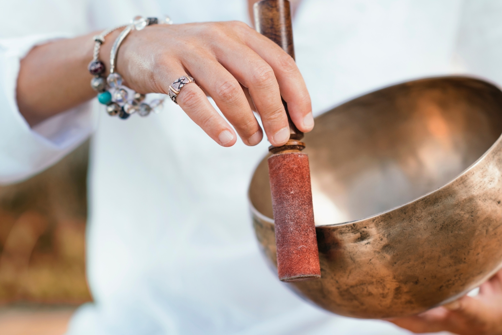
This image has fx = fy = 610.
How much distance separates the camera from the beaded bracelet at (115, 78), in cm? 40.3
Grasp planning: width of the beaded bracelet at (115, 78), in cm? 6.3
